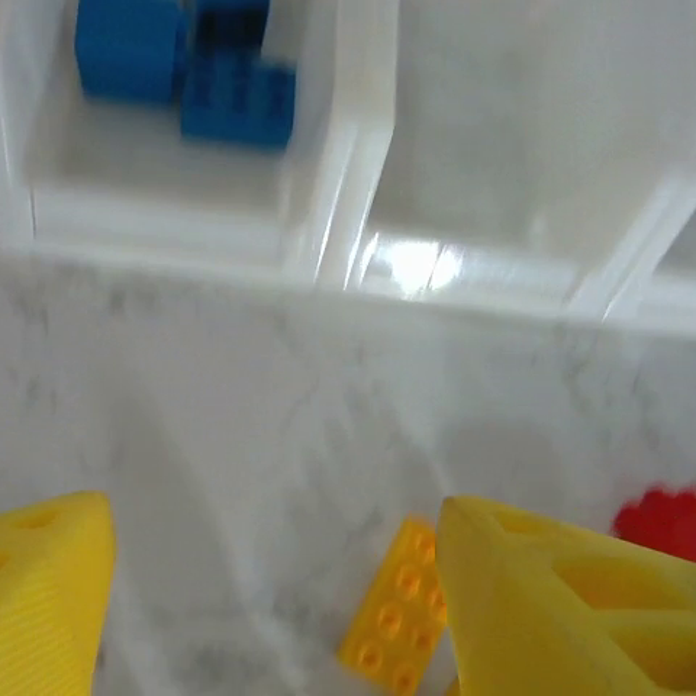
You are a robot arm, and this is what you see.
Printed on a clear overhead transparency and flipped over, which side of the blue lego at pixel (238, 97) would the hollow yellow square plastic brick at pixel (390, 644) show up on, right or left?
left
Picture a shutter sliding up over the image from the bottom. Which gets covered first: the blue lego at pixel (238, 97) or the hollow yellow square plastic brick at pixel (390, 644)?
the hollow yellow square plastic brick
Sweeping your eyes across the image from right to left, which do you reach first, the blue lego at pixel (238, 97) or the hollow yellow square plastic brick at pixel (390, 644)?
the hollow yellow square plastic brick
